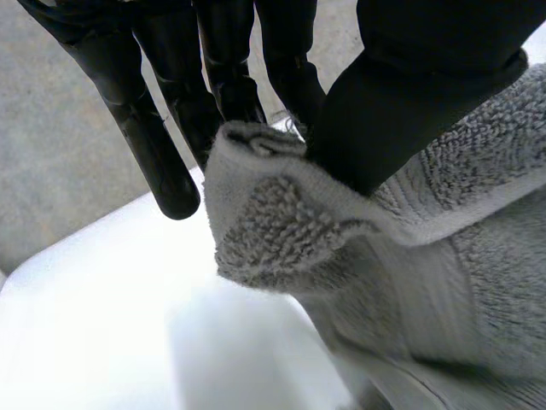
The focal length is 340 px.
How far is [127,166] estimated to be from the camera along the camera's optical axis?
1.922 ft

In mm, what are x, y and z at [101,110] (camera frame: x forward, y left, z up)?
(539, 280, 158)

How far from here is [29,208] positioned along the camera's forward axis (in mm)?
543

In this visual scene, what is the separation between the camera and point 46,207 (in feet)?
1.815

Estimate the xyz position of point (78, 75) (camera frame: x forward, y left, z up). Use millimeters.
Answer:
(510, 301, 203)

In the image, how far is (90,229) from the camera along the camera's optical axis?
22.34 inches

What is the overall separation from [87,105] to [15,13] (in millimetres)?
139

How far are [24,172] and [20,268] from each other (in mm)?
157

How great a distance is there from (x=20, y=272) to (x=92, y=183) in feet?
0.579

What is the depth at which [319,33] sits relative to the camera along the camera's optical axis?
65.5cm

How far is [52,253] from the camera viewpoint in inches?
21.51

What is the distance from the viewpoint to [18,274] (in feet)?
1.712

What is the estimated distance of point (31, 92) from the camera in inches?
19.39

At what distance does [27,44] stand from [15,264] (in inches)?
13.60

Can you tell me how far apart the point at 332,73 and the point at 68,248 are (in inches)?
23.41

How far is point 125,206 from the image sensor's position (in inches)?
23.43

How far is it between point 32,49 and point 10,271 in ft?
1.149

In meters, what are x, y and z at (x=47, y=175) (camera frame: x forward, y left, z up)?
(0.538, 0.367, 0.052)
